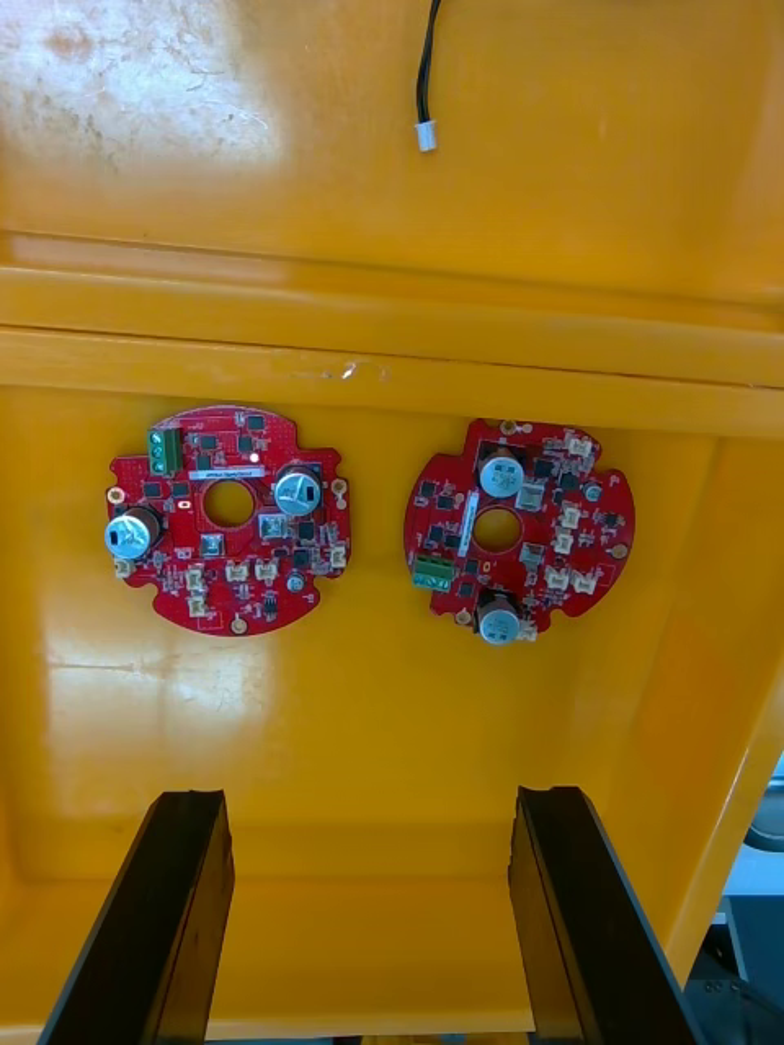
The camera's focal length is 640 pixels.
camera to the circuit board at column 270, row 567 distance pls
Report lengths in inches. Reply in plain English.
From the viewpoint of this photo, the circuit board at column 270, row 567 is 9.8 in away.
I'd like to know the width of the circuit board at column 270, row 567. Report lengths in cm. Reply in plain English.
The true width of the circuit board at column 270, row 567 is 8.7 cm.
